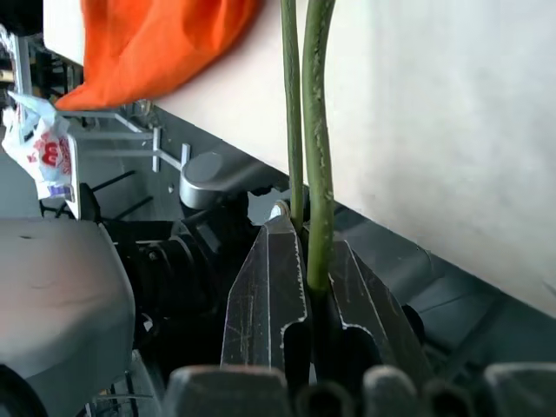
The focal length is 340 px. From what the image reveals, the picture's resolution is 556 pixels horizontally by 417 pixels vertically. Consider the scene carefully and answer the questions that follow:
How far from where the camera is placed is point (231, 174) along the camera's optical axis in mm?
458

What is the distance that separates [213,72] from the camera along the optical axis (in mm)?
189

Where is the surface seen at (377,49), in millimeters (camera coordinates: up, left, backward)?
(52, -35, -113)

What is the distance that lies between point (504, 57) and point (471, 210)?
0.133 feet

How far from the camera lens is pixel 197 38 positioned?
170 mm

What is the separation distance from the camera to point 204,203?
450mm

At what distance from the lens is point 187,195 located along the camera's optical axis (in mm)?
457

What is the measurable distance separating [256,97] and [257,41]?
2.5 cm

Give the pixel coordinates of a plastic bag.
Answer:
[39,148]

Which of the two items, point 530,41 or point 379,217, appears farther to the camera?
point 379,217

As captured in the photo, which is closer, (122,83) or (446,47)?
(446,47)

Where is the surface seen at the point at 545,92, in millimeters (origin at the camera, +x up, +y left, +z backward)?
(27, -66, -83)

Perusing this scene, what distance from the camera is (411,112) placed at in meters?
0.11

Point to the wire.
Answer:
[318, 129]

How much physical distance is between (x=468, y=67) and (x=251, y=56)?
10.1 cm

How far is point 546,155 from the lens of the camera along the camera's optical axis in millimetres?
84

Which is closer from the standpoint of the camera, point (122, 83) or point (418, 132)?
point (418, 132)

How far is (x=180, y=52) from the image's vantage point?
7.09 inches

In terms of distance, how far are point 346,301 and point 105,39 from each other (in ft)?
0.99
